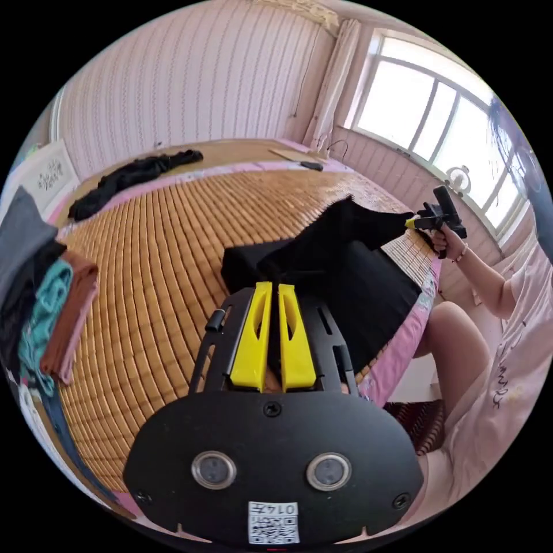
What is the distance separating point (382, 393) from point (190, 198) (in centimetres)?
81.4

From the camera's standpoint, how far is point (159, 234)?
37.4cm

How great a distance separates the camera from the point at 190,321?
0.267 meters

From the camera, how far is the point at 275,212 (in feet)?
1.724

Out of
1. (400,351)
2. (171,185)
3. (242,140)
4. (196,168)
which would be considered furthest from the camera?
(242,140)

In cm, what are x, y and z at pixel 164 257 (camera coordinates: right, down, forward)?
(-27.5, -5.9, 33.5)

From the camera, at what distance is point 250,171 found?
73.7cm

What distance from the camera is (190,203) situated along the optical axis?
48.5cm

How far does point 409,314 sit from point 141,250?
30.40 inches

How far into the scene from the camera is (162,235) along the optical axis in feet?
1.224

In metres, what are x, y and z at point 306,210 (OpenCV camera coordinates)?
(0.109, -0.269, 0.575)

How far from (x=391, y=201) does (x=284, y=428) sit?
4.633 ft

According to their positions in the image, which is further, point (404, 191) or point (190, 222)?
point (404, 191)

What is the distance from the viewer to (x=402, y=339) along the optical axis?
13.18 inches

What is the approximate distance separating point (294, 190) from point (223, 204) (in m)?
0.335

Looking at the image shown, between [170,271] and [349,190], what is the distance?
1.014 metres

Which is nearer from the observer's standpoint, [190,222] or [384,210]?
[190,222]

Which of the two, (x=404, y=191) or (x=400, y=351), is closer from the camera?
(x=400, y=351)

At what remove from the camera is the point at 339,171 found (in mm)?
1094

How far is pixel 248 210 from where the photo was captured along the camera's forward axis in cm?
50.6

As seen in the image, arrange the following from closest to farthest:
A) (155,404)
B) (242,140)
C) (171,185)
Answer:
(155,404) → (171,185) → (242,140)

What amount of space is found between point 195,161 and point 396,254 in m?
1.207

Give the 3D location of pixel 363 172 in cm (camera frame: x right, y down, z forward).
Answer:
(109.4, -140.1, 163.3)
